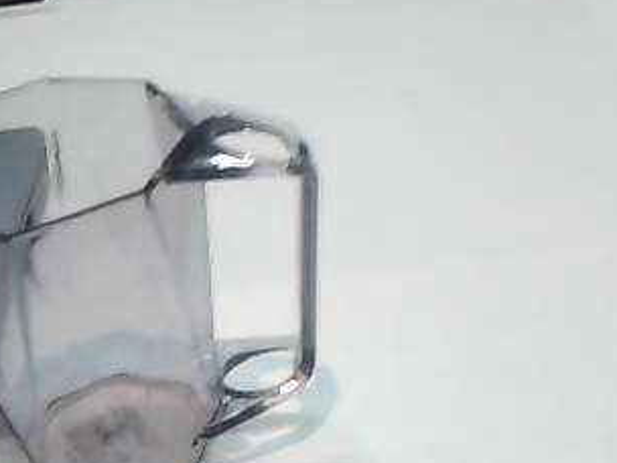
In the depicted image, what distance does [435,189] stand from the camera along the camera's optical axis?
38.3cm

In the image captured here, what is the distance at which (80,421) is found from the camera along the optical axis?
0.227 meters

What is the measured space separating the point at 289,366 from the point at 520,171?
14.5 cm

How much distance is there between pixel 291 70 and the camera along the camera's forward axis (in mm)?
494

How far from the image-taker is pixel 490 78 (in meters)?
0.465

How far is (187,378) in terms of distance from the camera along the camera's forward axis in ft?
0.785

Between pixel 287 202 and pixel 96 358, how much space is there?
0.580 ft

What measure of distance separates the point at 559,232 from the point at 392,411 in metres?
0.111

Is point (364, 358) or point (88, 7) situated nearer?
point (364, 358)

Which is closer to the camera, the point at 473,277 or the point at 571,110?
the point at 473,277

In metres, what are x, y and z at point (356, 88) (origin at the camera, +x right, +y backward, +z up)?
(0.022, -0.468, 0.069)

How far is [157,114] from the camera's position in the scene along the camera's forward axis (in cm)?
24.2

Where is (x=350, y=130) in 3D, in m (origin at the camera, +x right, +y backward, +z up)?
(0.018, -0.431, 0.045)

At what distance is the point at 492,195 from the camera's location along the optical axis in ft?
1.237

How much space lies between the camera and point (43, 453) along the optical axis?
232 mm

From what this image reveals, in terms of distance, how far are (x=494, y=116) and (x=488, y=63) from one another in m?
0.057

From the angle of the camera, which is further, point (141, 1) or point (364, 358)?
point (141, 1)

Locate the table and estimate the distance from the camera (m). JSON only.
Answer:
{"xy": [540, 248], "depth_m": 0.344}
